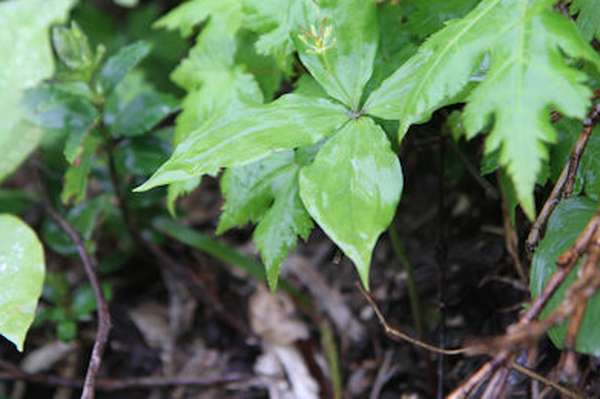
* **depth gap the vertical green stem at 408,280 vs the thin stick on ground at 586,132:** 4 inches.
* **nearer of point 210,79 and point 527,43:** Point 527,43.
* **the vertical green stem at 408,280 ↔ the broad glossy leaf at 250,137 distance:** 6 inches.
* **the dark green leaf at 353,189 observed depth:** 15 inches.
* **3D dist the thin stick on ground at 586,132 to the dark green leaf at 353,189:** 4 inches.
